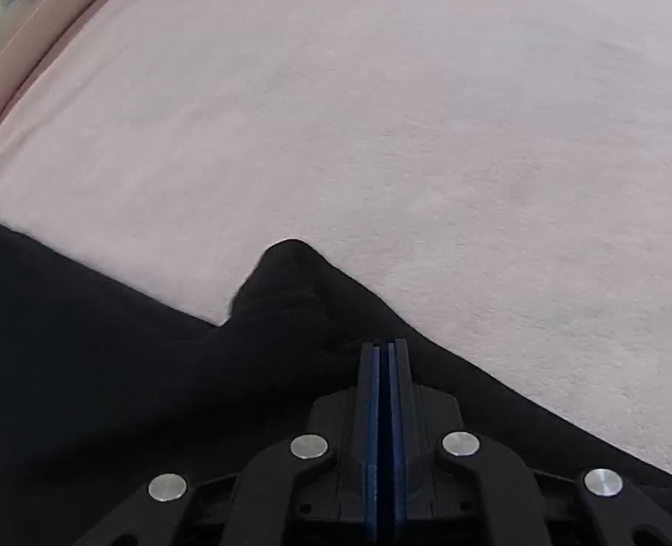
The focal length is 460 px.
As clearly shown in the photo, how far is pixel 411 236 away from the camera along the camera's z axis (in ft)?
0.51

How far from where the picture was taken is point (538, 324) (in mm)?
129

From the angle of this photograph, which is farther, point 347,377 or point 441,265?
point 441,265

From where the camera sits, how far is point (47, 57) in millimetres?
349

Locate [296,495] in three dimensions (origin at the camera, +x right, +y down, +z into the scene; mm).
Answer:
(-7, 38, 71)

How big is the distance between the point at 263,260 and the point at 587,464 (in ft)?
0.39

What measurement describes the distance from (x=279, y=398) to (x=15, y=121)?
13.98 inches

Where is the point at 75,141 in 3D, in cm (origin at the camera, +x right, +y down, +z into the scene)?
(-17.0, -8.0, 25.3)

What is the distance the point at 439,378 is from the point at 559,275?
53mm

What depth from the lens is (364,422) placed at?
0.288 feet

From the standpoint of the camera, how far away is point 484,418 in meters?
0.11

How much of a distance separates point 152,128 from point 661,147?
0.813ft

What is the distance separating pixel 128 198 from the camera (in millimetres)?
211

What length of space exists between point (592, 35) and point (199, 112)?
202mm

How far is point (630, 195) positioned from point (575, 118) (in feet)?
0.13

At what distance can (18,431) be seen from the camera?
15.1 cm

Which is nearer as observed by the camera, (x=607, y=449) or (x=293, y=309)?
(x=607, y=449)

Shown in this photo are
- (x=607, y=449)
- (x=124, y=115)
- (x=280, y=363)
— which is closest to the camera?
(x=607, y=449)

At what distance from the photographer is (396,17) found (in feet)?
0.69

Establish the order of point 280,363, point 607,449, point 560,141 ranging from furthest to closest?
point 560,141 > point 280,363 > point 607,449

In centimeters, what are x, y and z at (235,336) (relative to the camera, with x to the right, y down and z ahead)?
(-3.1, 1.9, 13.7)

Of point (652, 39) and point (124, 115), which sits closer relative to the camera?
point (652, 39)

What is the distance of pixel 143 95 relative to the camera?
0.25m
